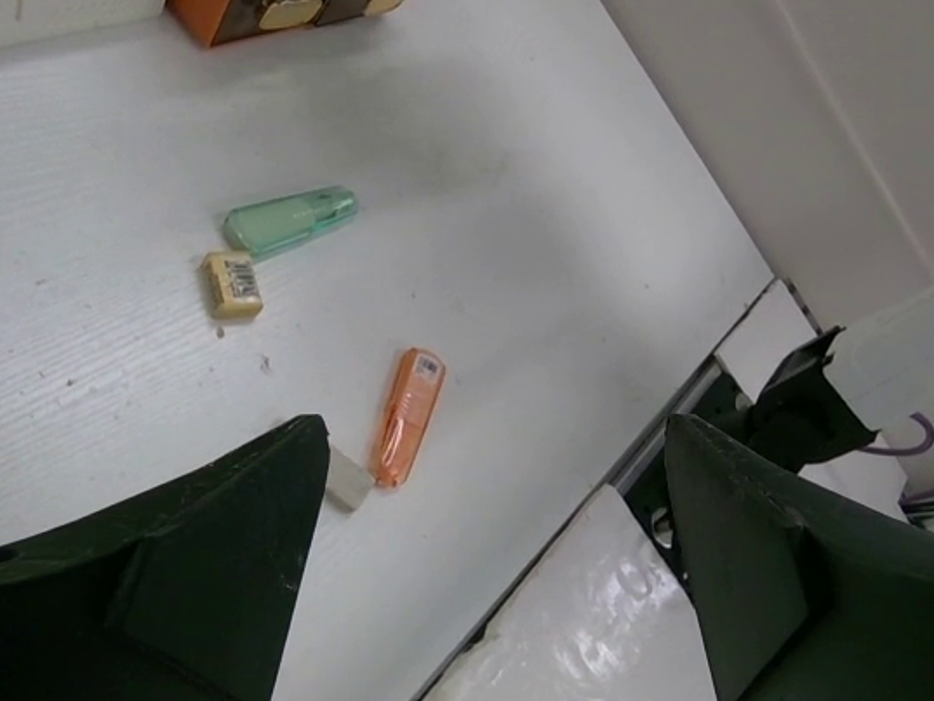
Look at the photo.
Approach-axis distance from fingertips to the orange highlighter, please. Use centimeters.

15.4cm

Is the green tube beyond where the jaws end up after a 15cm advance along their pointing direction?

yes

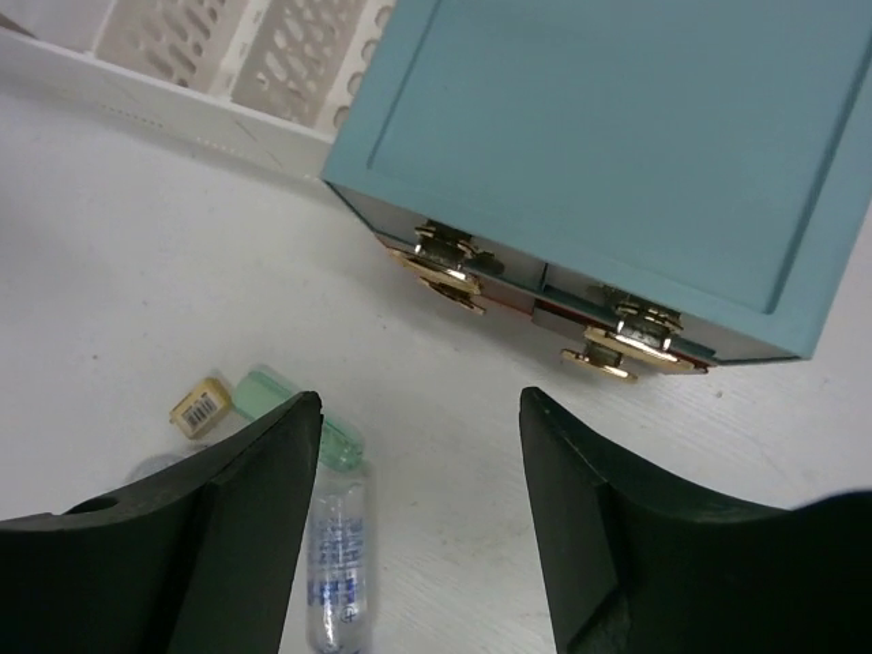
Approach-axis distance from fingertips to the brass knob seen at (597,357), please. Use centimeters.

7.6cm

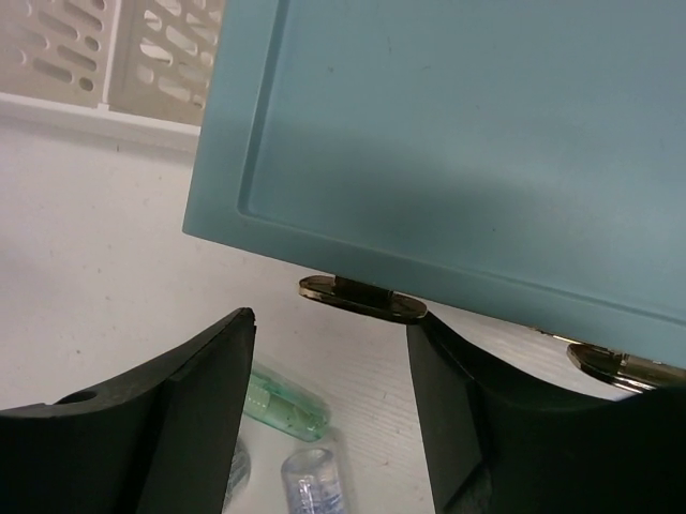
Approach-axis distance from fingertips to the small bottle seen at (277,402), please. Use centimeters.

1.6cm

